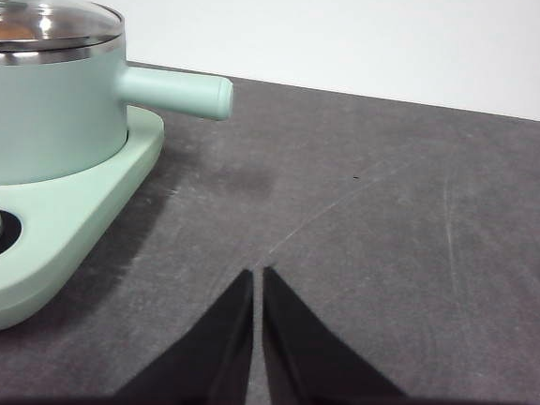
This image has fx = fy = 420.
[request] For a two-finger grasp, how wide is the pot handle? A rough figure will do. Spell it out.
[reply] three centimetres
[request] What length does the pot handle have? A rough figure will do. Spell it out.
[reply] eight centimetres
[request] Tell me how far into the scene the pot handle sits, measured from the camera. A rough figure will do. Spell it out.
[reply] thirty centimetres
